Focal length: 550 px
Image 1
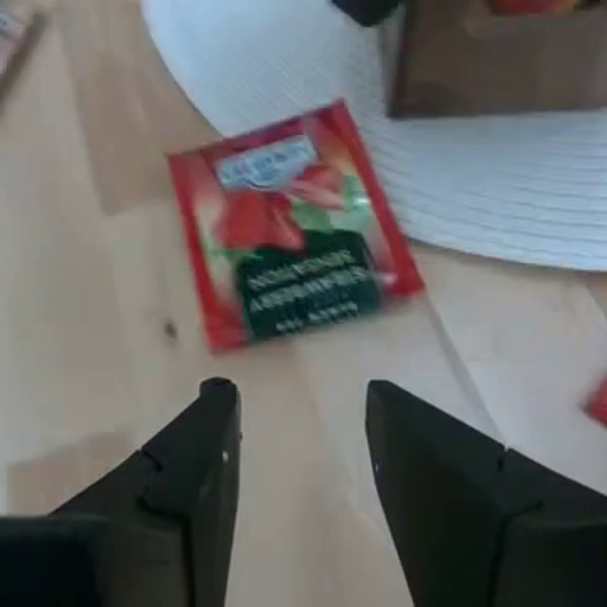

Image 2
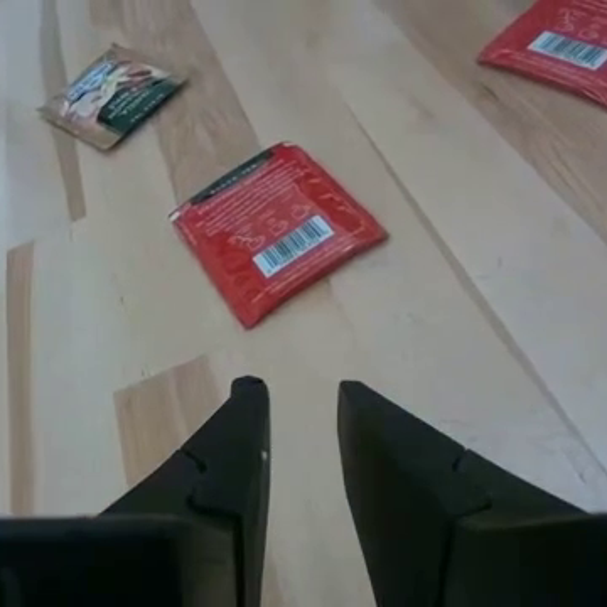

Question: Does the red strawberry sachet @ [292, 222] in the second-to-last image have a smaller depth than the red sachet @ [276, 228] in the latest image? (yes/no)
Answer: yes

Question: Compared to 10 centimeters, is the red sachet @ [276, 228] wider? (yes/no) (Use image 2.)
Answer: no

